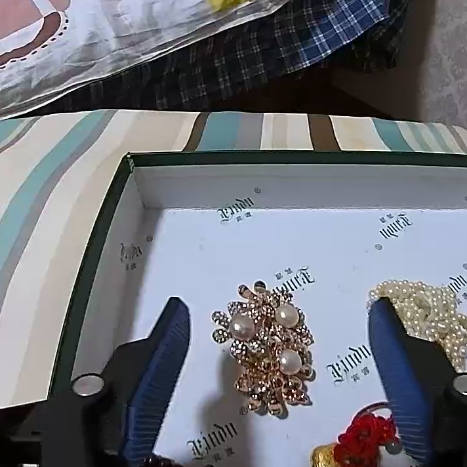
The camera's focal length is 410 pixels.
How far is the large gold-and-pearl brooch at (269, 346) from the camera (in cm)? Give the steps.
True span ≈ 3.1 cm
Edges: (236, 362), (308, 329)
Span in pixels = √((308 − 236)² + (362 − 329)²) = 79 px
Distance from the camera = focal length × true span / span in pixels = 410 × 3.1 / 79 = 16.1 cm
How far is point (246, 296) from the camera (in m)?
0.165
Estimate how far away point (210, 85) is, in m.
0.575
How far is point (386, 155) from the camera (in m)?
0.181
